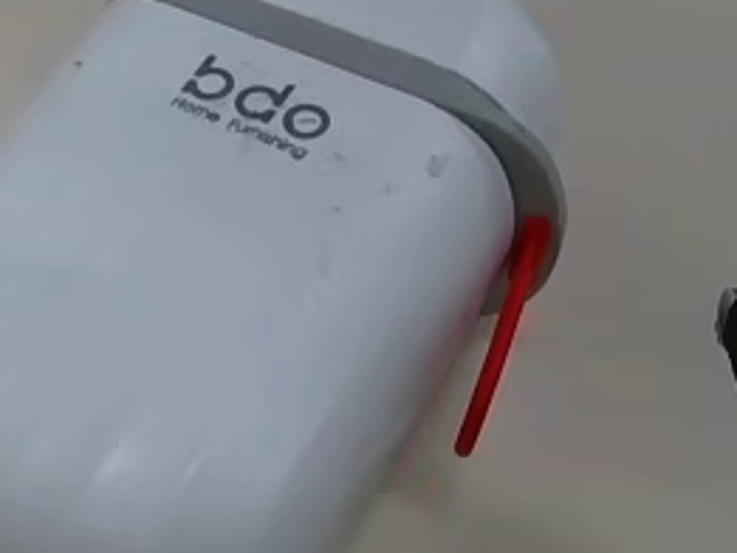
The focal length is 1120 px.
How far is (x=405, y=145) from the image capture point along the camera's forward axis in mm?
136

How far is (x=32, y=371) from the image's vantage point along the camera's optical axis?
0.112 m

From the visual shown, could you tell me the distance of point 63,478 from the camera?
0.106 m

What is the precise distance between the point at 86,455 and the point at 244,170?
0.042m

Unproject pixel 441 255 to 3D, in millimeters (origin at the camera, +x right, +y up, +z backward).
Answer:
(8, 3, -133)

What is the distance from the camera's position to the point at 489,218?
0.457 ft

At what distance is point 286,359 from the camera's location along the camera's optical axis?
0.384 ft

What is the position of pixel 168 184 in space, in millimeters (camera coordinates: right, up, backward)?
(-24, 11, -131)

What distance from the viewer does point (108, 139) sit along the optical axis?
136mm

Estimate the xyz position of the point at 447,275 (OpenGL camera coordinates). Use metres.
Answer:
(0.009, 0.000, -0.134)

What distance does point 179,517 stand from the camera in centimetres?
10.7

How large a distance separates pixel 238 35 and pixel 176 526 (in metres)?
0.070

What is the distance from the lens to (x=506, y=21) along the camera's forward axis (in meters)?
0.152

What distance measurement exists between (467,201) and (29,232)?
0.052m

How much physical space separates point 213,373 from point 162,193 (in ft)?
0.089

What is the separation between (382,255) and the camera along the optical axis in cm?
12.8
